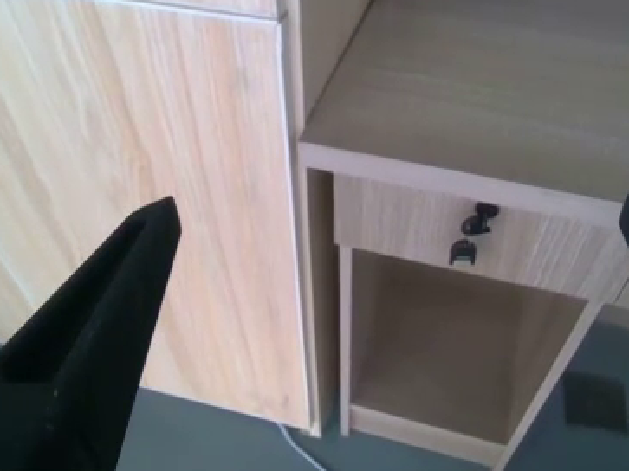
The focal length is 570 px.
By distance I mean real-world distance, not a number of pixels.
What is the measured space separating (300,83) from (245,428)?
747mm

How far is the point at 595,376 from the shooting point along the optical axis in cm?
111.4

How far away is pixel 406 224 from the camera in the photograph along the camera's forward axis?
0.557 meters

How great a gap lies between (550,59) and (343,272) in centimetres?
32.6

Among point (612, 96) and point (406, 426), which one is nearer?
point (612, 96)

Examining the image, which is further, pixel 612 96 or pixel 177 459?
pixel 177 459

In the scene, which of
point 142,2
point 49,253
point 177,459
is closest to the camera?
point 142,2

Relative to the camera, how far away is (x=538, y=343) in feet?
2.657

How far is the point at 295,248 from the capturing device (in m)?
0.621

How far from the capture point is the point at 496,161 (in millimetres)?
490

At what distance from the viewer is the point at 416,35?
62.3cm

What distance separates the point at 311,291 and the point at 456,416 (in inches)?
16.29

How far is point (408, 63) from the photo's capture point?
0.589 m

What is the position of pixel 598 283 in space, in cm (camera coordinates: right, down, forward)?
(27.9, 4.8, 54.3)

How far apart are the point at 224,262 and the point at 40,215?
23.9 cm

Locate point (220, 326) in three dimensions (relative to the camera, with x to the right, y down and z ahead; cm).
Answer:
(-12.7, 12.7, 78.9)

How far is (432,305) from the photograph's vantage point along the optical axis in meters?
1.052

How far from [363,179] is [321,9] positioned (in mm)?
155

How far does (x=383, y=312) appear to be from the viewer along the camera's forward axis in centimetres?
104.7

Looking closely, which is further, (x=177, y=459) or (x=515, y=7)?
(x=177, y=459)

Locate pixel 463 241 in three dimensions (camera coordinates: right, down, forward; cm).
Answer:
(13.9, 0.7, 52.2)

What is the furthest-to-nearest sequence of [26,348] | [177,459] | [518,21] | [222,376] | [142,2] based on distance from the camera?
[177,459] → [222,376] → [518,21] → [142,2] → [26,348]

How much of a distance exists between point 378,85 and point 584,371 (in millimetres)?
850
